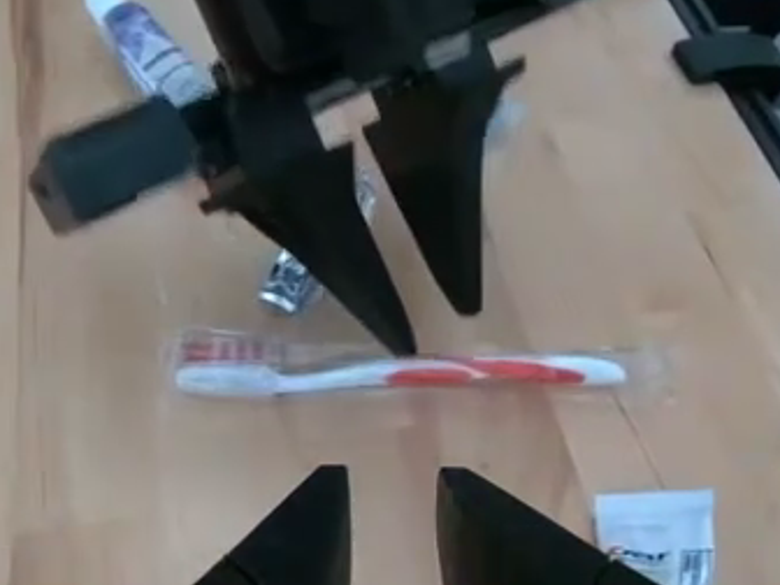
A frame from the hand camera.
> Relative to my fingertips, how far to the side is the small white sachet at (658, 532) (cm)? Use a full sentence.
The left/right gap between the gripper fingers and the small white sachet at (658, 532) measures 9.4cm to the right.
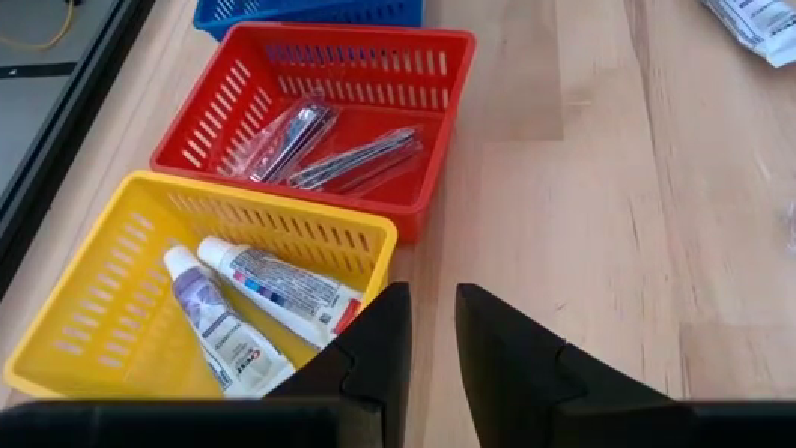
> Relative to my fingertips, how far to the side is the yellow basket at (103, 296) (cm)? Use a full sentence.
The left/right gap between the gripper fingers and the yellow basket at (103, 296) measures 15.7cm to the left.
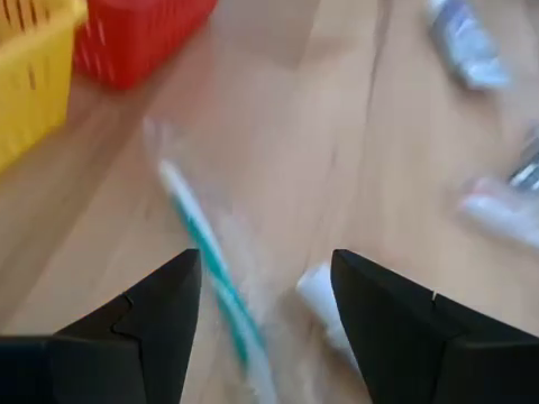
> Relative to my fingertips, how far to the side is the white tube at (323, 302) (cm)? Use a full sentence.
The left/right gap between the gripper fingers and the white tube at (323, 302) measures 2.4cm to the right.
